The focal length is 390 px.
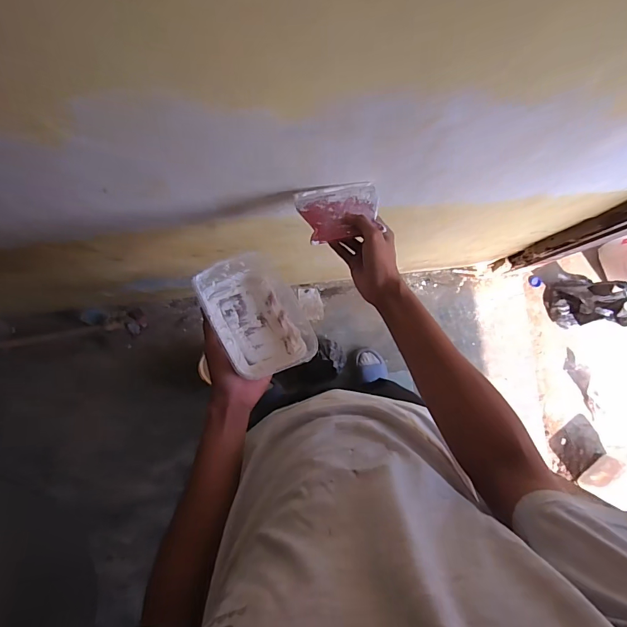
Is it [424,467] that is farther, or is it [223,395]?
[223,395]

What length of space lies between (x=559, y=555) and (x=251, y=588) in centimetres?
21.7

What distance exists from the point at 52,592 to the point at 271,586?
1493mm

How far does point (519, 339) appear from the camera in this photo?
145.3cm

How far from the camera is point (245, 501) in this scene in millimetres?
414

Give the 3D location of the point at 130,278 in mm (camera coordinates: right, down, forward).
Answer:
(-471, -90, 1034)

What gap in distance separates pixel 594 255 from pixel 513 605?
5.475 ft

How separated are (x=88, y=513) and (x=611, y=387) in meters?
1.95

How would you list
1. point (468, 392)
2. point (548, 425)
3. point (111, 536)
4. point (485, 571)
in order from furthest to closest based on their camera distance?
point (548, 425) → point (111, 536) → point (468, 392) → point (485, 571)

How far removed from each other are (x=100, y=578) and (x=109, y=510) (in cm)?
20.3

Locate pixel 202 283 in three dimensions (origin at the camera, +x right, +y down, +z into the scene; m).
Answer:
(-0.153, -0.041, 0.549)

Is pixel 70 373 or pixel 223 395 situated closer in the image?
pixel 223 395

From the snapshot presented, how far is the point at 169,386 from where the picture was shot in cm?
152.9

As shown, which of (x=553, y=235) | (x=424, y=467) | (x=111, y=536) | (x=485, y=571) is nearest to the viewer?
(x=485, y=571)

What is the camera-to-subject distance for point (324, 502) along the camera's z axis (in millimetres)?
347

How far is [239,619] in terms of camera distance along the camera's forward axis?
0.795ft

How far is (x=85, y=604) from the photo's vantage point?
129.1 centimetres

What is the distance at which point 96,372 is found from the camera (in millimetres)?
1450

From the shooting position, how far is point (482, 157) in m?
0.56

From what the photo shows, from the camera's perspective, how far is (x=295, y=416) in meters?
0.50

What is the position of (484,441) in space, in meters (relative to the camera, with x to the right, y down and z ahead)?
(0.190, 0.143, 0.427)

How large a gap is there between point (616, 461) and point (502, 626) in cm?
165.1

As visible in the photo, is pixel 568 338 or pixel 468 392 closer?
pixel 468 392
